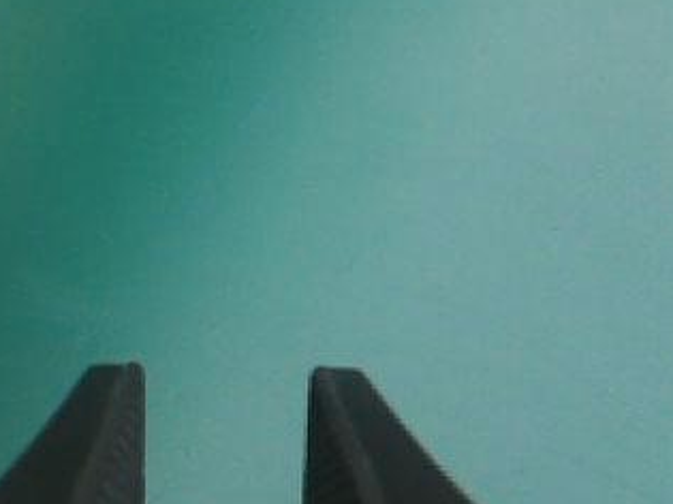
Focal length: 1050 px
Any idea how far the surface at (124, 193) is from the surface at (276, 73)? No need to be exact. 9 cm
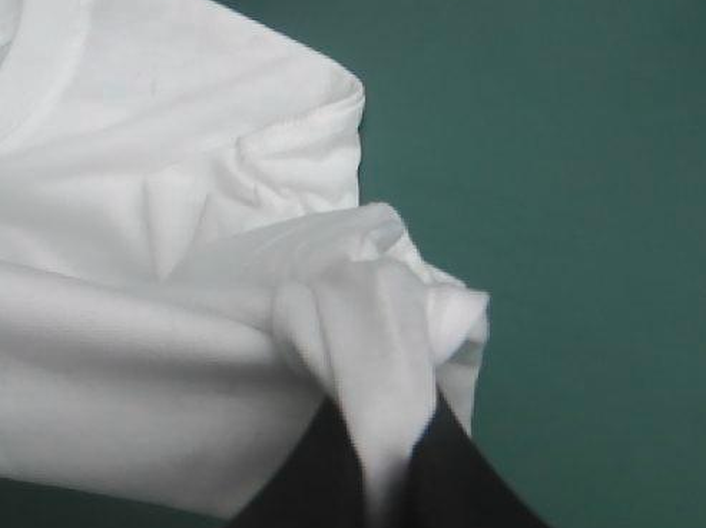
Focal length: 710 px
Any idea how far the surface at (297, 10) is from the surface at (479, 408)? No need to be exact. 17 cm
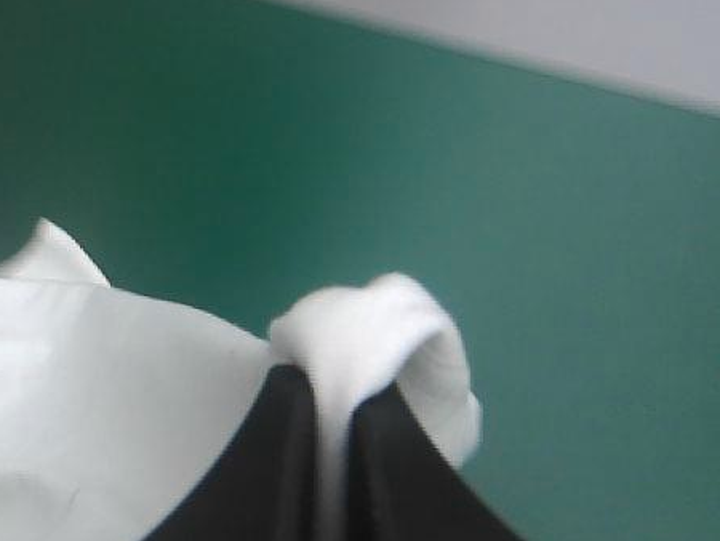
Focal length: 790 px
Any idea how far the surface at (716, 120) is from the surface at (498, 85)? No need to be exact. 17 cm
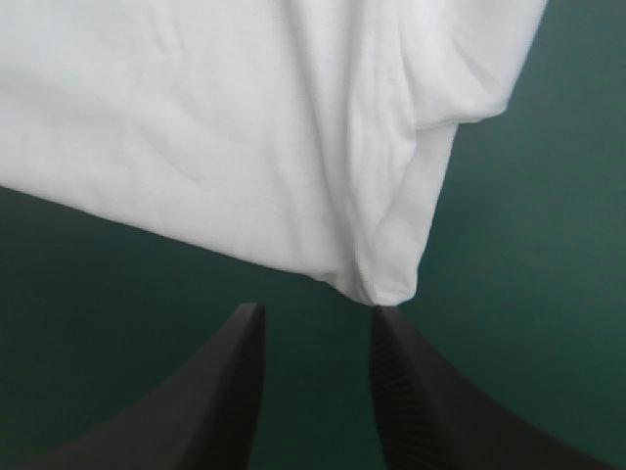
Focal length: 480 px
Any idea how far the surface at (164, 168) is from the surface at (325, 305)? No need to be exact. 9 cm
